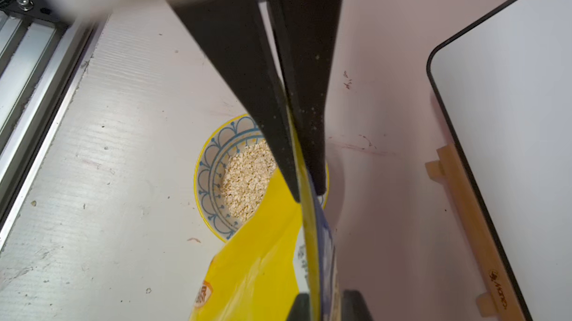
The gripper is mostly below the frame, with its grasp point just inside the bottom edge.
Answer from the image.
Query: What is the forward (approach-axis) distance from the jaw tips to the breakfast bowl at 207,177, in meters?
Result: Close to 0.174 meters.
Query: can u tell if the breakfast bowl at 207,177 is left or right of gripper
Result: Should be left.
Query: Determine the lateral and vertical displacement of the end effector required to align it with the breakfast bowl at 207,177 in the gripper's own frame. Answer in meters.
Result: Shift 0.108 meters left and 0.074 meters down.
